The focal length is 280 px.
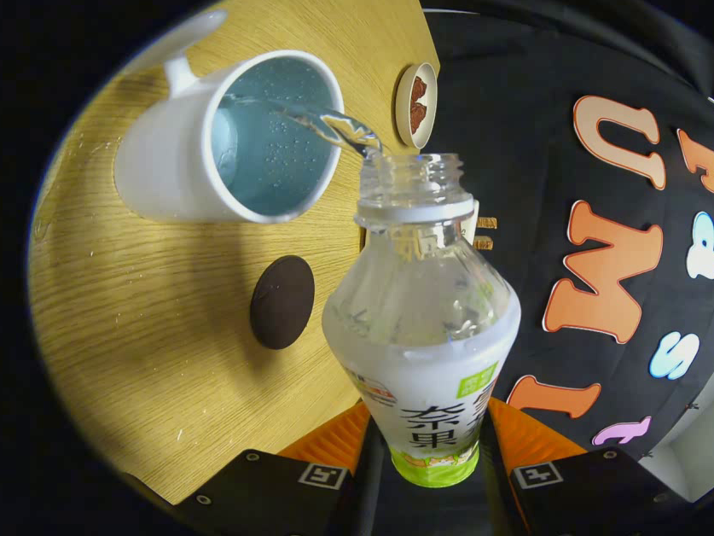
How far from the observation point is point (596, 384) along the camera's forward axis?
0.478m

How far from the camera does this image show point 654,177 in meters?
0.377

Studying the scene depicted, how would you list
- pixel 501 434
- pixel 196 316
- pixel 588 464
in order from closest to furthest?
pixel 588 464, pixel 501 434, pixel 196 316

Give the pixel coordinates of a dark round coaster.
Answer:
(281, 302)

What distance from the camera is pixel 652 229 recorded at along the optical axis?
398mm

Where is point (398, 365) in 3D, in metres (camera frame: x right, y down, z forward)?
(0.009, 0.028, 0.065)

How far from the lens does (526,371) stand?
0.560 metres

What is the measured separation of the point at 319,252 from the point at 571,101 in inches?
31.24

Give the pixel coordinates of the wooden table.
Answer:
(136, 323)

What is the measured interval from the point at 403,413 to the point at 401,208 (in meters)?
0.071

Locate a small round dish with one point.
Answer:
(416,105)

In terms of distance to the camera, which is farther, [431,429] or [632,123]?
[632,123]

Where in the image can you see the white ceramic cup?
(221,148)

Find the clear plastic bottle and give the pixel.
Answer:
[420,305]

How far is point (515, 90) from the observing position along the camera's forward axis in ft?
1.730

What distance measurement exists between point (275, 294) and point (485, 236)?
0.495 meters

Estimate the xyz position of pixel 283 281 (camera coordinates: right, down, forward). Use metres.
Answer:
(-0.081, 0.015, 0.298)

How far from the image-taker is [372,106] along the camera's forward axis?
35.8cm

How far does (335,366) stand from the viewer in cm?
45.5

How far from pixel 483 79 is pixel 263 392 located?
93.4cm

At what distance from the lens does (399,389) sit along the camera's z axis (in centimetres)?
6.9

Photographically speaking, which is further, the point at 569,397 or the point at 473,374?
the point at 569,397
